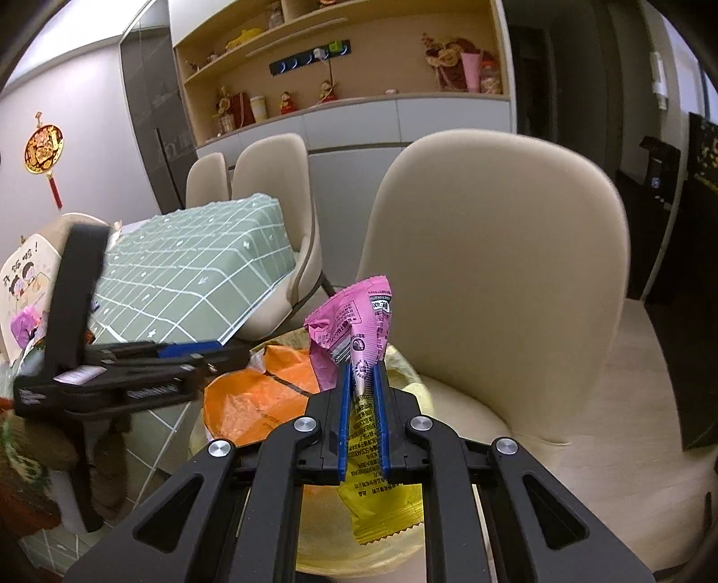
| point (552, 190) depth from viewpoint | 25.2 centimetres |
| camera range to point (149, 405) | 10.0 centimetres |
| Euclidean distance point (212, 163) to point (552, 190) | 139.0 centimetres |
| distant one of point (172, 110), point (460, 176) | point (172, 110) |
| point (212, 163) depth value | 110.1 centimetres |
